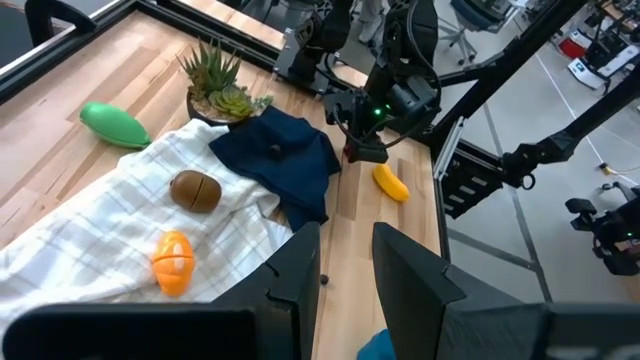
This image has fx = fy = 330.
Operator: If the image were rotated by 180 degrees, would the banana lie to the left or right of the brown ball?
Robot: left
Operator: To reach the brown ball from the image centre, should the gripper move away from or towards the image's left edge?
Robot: towards
